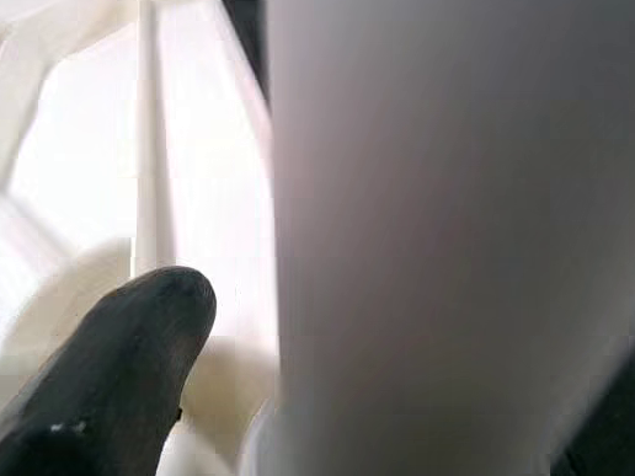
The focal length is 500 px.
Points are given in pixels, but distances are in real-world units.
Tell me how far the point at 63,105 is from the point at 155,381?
0.747 feet

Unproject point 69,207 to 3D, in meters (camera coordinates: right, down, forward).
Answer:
(-0.091, -0.011, 0.180)

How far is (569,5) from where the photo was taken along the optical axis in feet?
0.13

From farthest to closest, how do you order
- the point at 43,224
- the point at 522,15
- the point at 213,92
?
the point at 213,92 > the point at 43,224 > the point at 522,15

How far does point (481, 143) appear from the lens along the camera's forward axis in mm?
45

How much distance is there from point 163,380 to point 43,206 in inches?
5.43

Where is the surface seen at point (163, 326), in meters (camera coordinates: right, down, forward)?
(-0.024, 0.013, 0.075)

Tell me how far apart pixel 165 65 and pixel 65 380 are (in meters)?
0.25

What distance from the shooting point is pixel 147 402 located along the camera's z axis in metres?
0.07

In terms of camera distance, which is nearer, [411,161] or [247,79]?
[411,161]

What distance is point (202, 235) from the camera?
0.507 feet

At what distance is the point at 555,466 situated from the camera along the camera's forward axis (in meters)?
0.07

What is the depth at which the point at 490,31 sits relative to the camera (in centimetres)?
4.0

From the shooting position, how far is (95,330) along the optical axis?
69 mm

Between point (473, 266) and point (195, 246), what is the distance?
112mm

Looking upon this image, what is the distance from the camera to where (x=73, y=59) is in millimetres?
301

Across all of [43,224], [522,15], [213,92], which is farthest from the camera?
[213,92]

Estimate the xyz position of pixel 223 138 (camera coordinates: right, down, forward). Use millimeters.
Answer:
(-38, -41, 201)

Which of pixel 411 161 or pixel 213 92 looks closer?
pixel 411 161

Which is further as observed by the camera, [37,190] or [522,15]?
[37,190]

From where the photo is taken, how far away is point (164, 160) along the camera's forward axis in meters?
0.19

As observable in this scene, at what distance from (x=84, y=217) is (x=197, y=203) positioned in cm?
4.2
